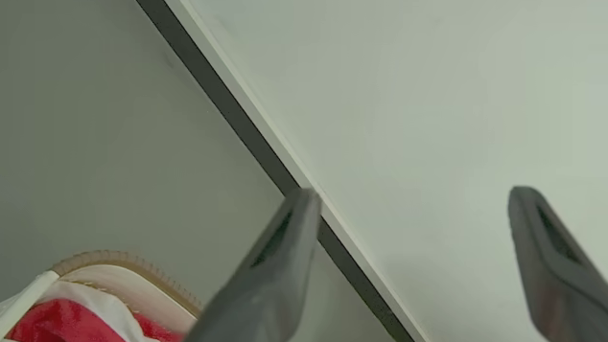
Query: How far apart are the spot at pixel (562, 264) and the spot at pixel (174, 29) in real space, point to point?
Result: 736 millimetres
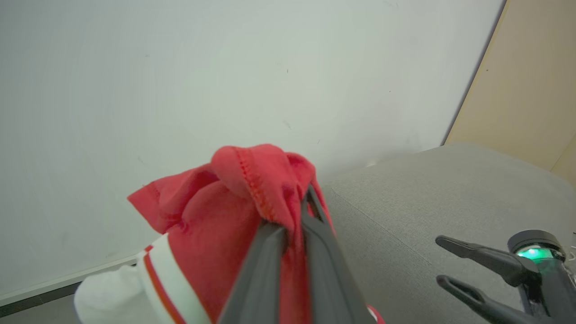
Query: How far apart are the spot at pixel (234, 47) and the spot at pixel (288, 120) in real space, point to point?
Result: 278 millimetres
